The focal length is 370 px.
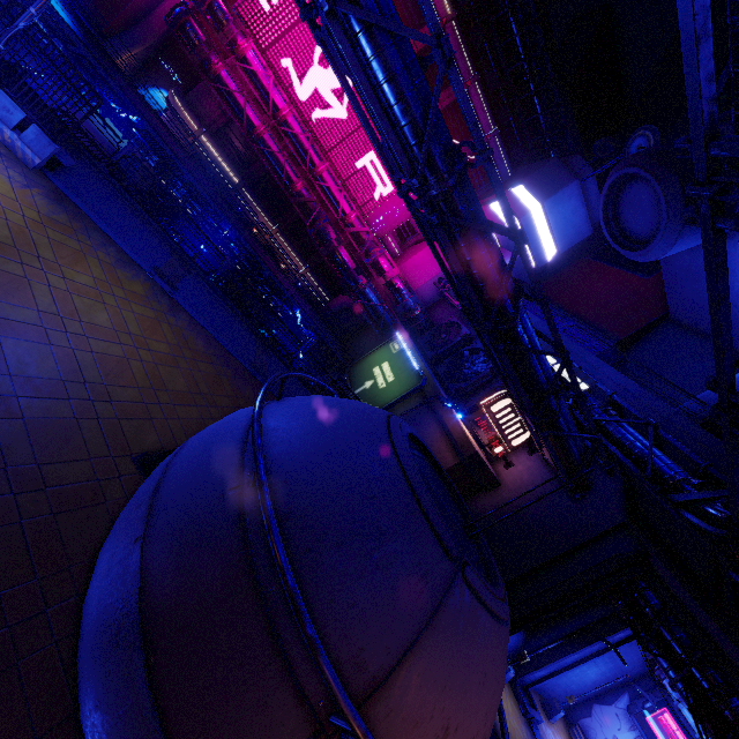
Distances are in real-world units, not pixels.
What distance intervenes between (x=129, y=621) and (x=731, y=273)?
3122 centimetres

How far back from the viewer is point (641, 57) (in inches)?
2092

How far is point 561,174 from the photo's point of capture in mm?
35812

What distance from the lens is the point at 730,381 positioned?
280 inches

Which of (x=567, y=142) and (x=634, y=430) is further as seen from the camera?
(x=567, y=142)

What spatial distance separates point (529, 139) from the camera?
144ft

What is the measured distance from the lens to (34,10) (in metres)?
8.30

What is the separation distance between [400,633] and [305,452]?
2596 millimetres

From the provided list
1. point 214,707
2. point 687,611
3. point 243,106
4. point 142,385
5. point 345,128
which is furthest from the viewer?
point 345,128

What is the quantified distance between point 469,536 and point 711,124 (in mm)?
7362

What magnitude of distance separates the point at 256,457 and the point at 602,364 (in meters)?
23.8

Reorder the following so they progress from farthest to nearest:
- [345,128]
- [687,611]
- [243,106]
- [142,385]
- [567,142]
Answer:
[567,142], [345,128], [243,106], [687,611], [142,385]

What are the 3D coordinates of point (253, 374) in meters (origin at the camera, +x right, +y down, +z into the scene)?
(-4.68, 0.21, 14.91)

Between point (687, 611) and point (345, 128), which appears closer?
point (687, 611)

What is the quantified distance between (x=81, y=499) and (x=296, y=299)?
1021 inches

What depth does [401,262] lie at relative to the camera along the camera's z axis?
39406 millimetres

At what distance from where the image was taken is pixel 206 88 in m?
32.8

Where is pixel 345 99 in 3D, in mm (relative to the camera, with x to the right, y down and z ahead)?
(-2100, -23920, 32781)

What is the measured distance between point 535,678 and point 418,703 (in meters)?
24.5

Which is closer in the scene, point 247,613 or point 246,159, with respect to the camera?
point 247,613

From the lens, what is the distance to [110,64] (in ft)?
76.9

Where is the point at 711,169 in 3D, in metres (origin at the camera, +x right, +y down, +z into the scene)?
(4.59, -2.69, 4.95)

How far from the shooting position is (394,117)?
9156 mm
